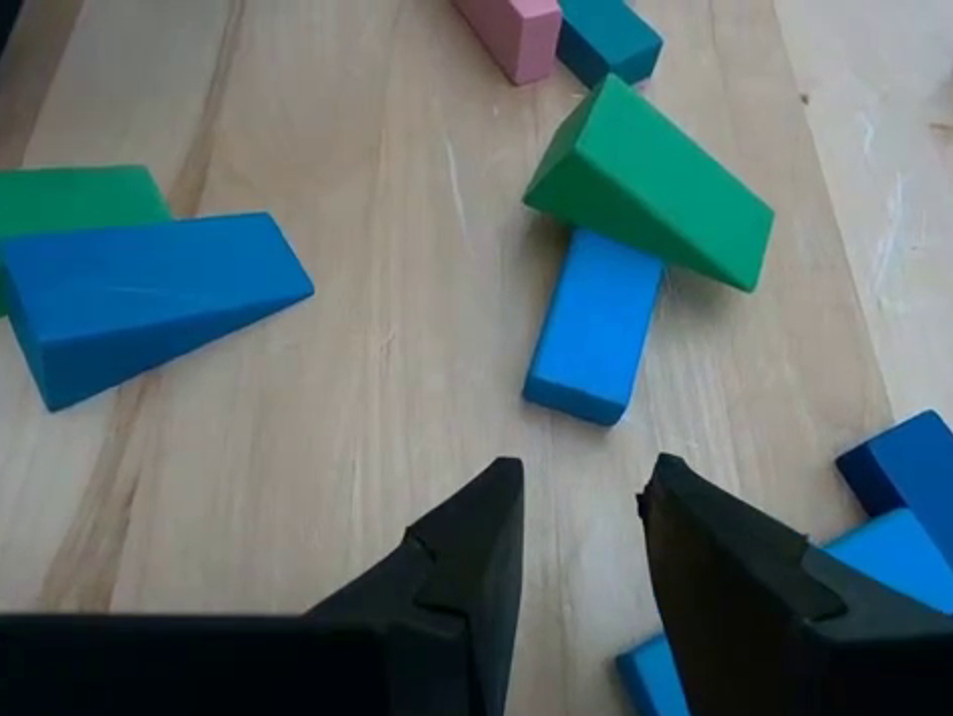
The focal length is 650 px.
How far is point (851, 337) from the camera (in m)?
0.18
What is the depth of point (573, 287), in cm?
16.2
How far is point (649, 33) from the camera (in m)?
0.21
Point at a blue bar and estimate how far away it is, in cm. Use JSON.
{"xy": [595, 323], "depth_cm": 15.9}
